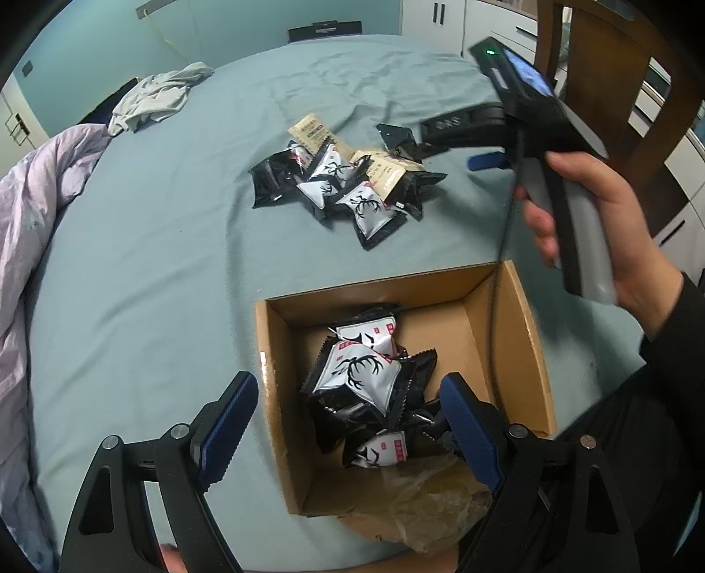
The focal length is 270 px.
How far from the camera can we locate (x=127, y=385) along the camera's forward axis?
205 millimetres

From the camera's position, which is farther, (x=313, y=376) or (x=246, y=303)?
(x=246, y=303)

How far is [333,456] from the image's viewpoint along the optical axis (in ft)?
0.624

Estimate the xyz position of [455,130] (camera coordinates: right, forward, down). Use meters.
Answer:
(0.076, 0.159, -0.123)

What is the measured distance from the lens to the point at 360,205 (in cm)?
24.2

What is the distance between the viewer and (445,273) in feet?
0.565

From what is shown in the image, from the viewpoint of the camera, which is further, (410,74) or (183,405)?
(410,74)

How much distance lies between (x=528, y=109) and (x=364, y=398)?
0.687 ft

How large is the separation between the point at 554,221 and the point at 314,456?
0.250 m

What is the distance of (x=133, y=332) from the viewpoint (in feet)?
0.745

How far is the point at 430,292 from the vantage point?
0.199m

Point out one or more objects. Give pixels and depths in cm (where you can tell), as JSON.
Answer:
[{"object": "crumpled quilt", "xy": [27, 211]}, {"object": "bedsheet", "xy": [154, 264], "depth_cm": 25.7}, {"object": "cardboard box", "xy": [507, 308], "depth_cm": 17.3}]

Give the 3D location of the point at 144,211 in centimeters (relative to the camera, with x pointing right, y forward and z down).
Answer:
(-29.5, 29.4, -12.7)

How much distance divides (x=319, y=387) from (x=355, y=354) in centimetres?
3.0

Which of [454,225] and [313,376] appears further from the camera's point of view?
[454,225]

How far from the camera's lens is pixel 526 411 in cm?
15.4

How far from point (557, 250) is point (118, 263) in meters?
0.466

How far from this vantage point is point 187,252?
0.853 ft
